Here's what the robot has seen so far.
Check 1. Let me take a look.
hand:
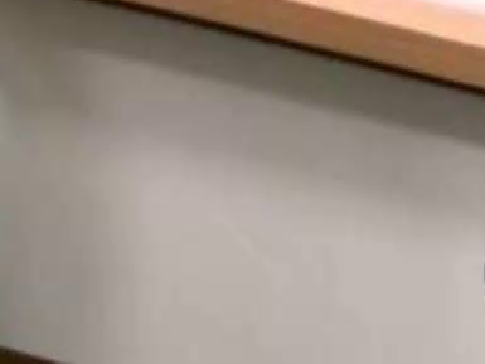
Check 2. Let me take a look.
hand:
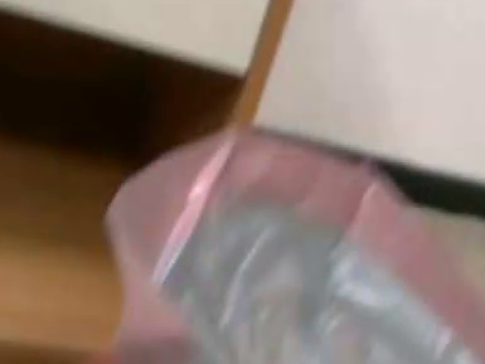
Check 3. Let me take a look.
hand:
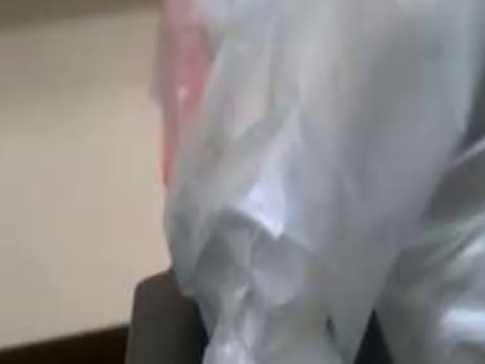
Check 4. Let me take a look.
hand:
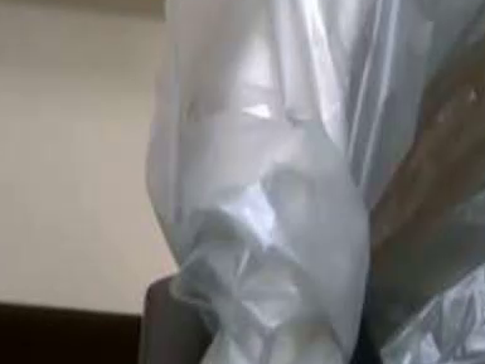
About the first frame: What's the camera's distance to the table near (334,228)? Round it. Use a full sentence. The range from the camera to the table near (334,228) is 0.29 metres.
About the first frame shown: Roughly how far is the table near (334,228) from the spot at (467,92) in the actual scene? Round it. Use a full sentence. A string stretched from the table near (334,228) to the spot at (467,92) would measure 0.07 metres.
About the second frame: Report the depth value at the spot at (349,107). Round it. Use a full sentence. Measured from the camera, the spot at (349,107) is 0.85 metres away.
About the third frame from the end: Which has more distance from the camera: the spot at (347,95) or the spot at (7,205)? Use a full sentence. Of the spot at (7,205) and the spot at (347,95), the one with the larger depth is the spot at (347,95).
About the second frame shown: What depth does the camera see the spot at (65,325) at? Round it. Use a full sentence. The spot at (65,325) lies at roughly 0.48 metres from the camera.
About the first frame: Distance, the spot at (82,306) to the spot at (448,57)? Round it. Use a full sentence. The actual distance between the spot at (82,306) and the spot at (448,57) is close to 0.19 metres.
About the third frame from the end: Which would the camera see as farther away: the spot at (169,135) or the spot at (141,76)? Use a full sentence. Between the spot at (141,76) and the spot at (169,135), the one that lies farther from the camera is the spot at (141,76).
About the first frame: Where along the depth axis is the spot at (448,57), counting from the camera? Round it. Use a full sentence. The camera is separated from the spot at (448,57) by 0.26 metres.
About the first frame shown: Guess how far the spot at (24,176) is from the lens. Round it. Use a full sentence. Along the camera's viewing axis, the spot at (24,176) is 0.30 metres out.
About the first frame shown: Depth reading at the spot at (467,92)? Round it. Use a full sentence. Relative to the camera, the spot at (467,92) sits at a depth of 0.28 metres.
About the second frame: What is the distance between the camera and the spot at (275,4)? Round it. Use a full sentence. In camera coordinates, the spot at (275,4) has a depth of 0.36 metres.
